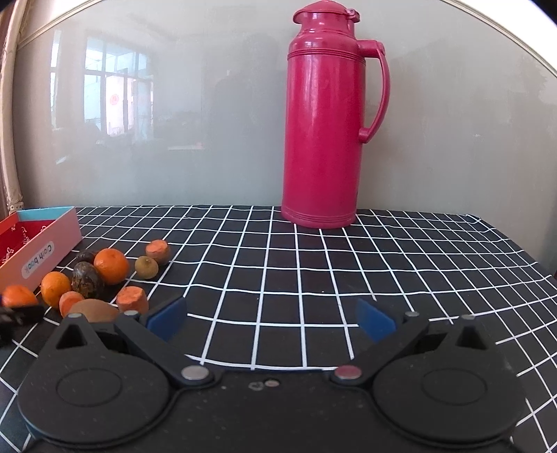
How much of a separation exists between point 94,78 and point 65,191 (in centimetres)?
29.8

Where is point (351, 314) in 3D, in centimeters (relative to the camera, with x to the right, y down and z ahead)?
(7.4, 7.4, 23.0)

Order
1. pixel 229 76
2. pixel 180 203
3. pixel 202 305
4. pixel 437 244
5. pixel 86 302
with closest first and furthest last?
pixel 86 302
pixel 202 305
pixel 437 244
pixel 229 76
pixel 180 203

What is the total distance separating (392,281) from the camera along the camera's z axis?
0.909 ft

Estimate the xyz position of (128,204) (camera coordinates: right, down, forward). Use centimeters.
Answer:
(-33.2, -7.3, 52.8)

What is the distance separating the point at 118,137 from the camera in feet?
1.531

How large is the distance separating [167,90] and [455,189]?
0.666 metres

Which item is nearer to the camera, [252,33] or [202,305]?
[202,305]

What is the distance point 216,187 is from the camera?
511 mm

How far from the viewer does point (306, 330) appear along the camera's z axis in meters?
0.213

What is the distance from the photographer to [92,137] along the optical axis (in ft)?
1.518

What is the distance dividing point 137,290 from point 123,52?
20.49 inches

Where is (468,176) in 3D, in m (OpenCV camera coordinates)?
(0.462, -0.142, 0.473)

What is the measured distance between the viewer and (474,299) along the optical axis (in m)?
0.234

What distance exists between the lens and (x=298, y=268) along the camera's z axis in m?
0.302

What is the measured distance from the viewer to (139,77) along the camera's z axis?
0.415 meters

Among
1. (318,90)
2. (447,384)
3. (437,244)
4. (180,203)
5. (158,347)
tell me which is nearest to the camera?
(447,384)

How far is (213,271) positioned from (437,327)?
0.250m

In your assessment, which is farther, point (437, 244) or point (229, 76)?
point (229, 76)

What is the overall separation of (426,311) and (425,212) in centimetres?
34.6

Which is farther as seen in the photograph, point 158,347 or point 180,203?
point 180,203

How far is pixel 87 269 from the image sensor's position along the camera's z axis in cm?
21.2

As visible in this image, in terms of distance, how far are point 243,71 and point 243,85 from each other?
0.097 ft
